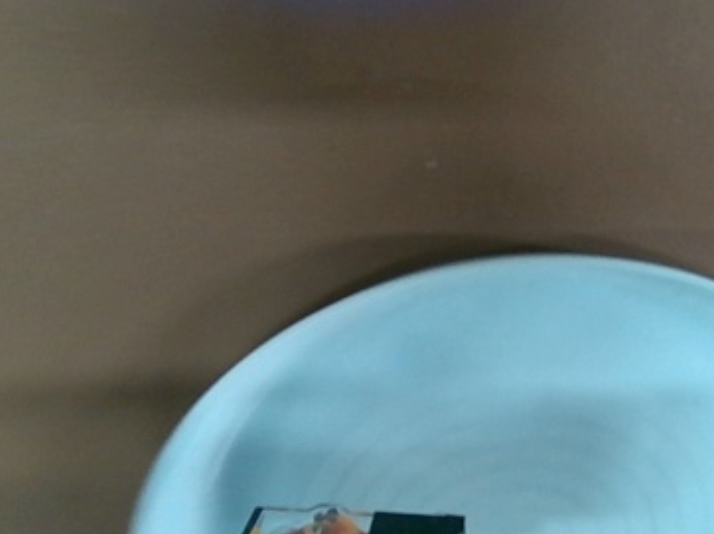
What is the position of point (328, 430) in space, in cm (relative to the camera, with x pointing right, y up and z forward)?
(-0.6, -3.9, 18.0)

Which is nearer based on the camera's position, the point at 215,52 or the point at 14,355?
the point at 215,52

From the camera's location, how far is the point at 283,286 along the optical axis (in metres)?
0.169

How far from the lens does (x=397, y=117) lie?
0.502 feet

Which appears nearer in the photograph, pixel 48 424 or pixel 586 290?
pixel 586 290

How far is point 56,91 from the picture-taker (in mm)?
155

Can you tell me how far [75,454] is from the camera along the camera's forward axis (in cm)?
19.1

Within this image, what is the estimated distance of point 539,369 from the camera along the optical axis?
17.0 centimetres

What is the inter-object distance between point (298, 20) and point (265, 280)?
0.054 m

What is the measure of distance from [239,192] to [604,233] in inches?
3.03

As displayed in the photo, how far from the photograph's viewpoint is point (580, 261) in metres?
0.146

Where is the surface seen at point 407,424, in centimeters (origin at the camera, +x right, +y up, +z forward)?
(1.2, -3.7, 17.9)

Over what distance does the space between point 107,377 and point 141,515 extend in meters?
0.032

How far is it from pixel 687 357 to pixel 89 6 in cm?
14.1

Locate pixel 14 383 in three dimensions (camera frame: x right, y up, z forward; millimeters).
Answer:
(-77, -27, 183)

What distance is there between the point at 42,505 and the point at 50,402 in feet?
0.105

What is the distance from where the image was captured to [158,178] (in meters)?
0.161

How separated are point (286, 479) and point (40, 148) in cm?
9.1

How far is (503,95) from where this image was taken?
0.491 ft

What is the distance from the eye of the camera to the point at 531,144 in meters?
0.153

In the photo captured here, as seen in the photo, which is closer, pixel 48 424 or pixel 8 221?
pixel 8 221
